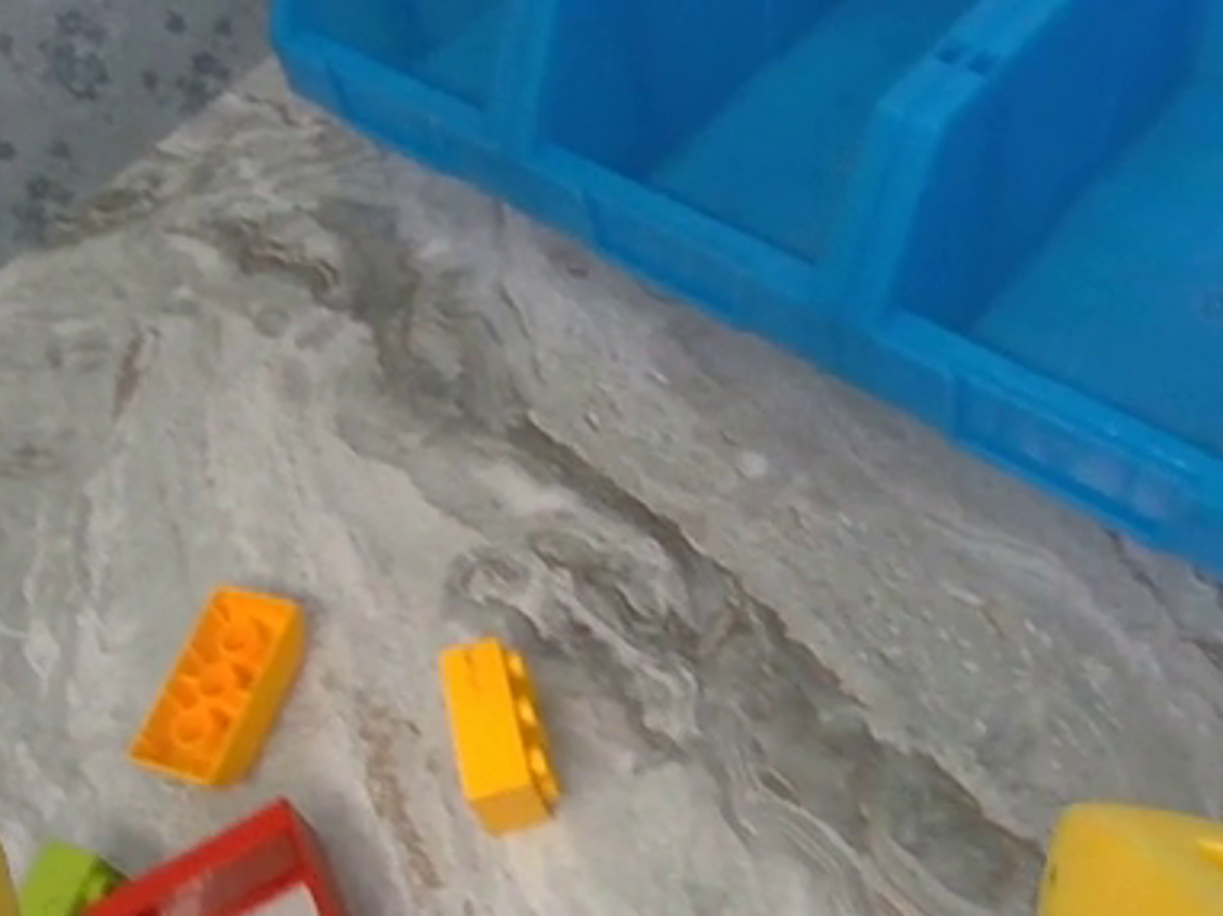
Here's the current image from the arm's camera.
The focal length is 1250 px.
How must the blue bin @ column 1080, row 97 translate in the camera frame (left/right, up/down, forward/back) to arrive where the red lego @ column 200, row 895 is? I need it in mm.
282 left, 245 down, 64 back
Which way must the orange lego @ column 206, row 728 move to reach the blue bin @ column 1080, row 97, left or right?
right
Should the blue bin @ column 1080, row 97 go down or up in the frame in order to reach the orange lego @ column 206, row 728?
down
